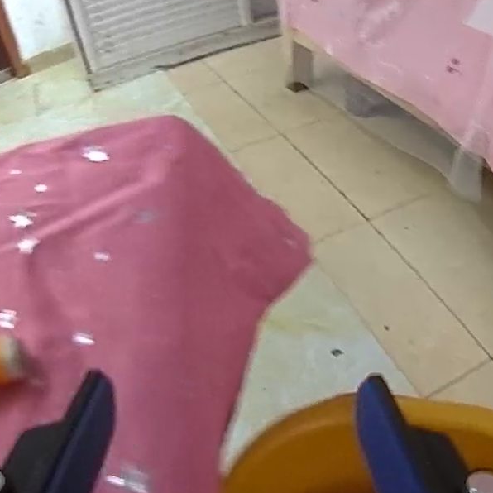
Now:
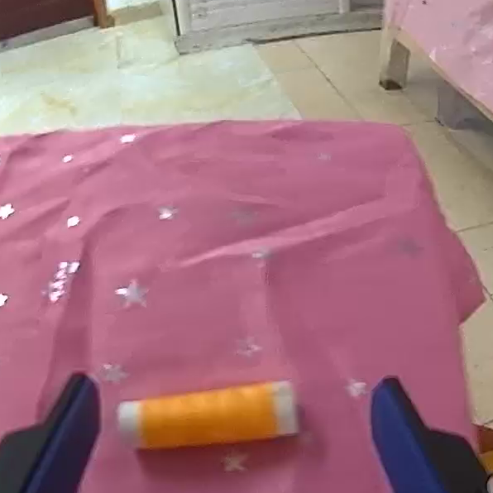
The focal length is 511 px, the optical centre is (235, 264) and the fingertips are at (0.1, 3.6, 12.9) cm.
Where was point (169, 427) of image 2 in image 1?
out of view
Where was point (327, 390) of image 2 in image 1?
[59, 341]
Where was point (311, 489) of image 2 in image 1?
[34, 418]
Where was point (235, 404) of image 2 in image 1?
out of view
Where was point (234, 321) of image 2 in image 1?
[2, 299]
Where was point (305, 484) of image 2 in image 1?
[30, 414]
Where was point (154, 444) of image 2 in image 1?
out of view
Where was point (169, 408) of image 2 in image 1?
out of view
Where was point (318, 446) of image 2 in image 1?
[44, 385]
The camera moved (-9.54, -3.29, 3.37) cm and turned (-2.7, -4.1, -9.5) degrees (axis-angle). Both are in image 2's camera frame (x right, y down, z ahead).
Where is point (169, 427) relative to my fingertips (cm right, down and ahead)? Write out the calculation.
Match in image 1: out of view, so can't triangulate
Estimated depth ≈ 15.6 cm
Right of the camera ≈ -2.1 cm
Down from the camera ≈ 5.2 cm
From the fingertips = (right, down, depth) - fingertips = (-2.1, 5.2, 15.6) - (0.1, 3.6, 12.9) = (-2.2, 1.6, 2.7) cm
Would closing now pinch that exact spot? no
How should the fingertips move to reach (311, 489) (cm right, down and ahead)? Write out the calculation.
Match in image 1: (34, 418)
Lens distortion: too large to triangulate
Estimated depth ≈ 15.1 cm
Right of the camera ≈ 2.4 cm
Down from the camera ≈ 7.2 cm
From the fingertips = (right, down, depth) - fingertips = (2.4, 7.2, 15.1) - (0.1, 3.6, 12.9) = (2.3, 3.6, 2.2) cm
Would closing now pinch that exact spot? no
